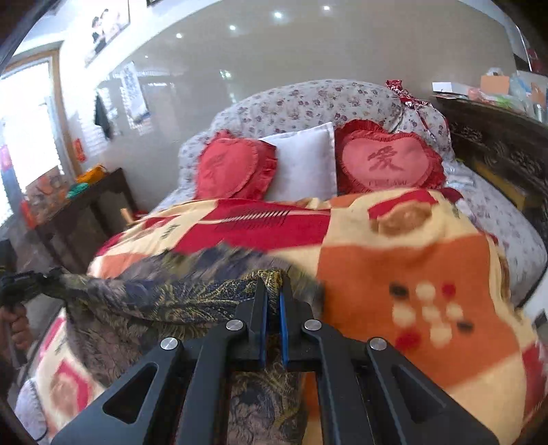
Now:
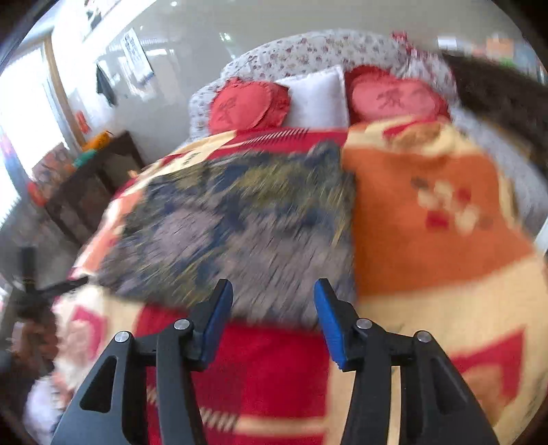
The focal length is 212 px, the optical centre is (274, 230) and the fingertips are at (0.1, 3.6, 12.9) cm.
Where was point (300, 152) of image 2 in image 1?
[276, 248]
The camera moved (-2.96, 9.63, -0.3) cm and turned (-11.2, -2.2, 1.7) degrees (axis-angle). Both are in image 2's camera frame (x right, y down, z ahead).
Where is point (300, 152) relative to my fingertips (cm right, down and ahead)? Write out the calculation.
Match in image 1: (276, 248)
Lens distortion: too large to triangulate
Estimated depth ~ 32.9 cm
Right of the camera ~ 4.3 cm
Down from the camera ~ -12.9 cm
Offset = (right, down, depth) - fingertips = (4.3, -12.9, 32.9) - (0.1, 3.6, 12.9) = (4.2, -16.5, 20.0) cm
If I closed now, would that point be between the fingertips? no
